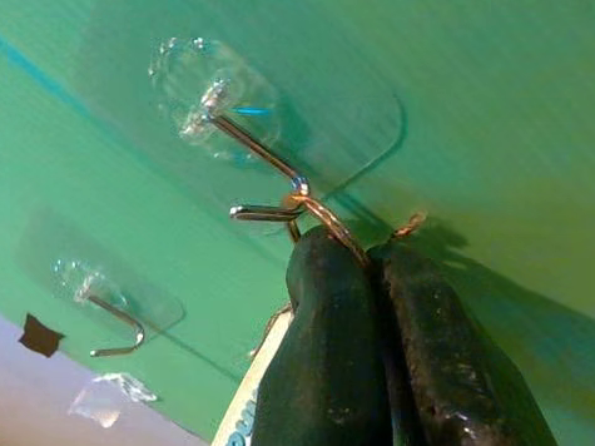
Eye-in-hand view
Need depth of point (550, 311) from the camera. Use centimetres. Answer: The estimated depth of point (550, 311) from the camera is 10.7 centimeters.
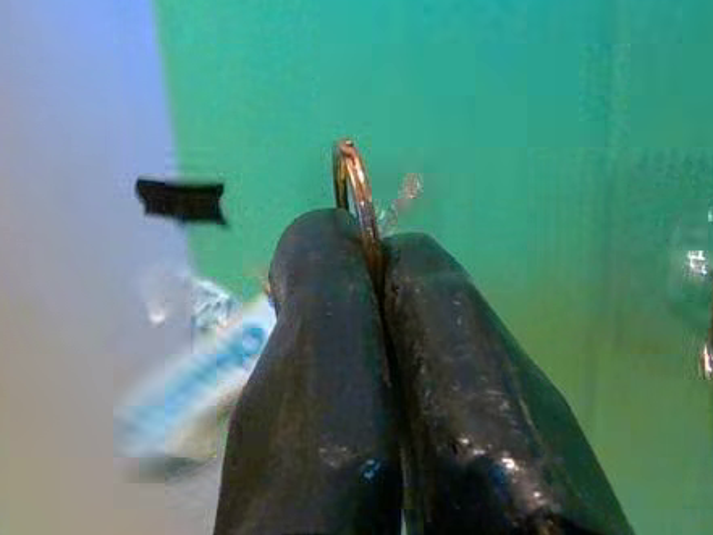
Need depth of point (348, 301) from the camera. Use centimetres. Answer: The estimated depth of point (348, 301) from the camera is 7.1 centimeters.
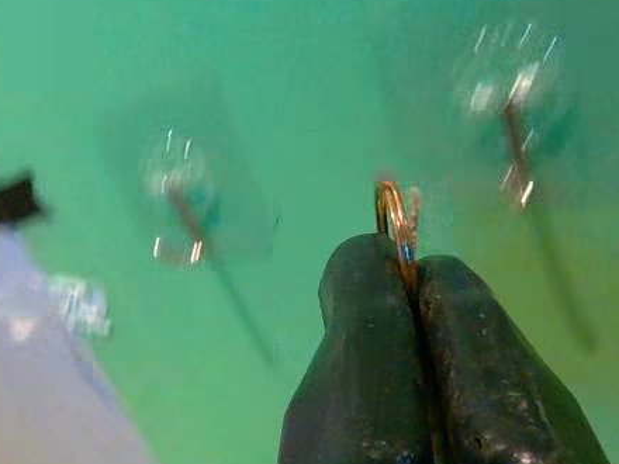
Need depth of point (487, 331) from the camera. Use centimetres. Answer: The estimated depth of point (487, 331) from the camera is 6.7 centimeters.
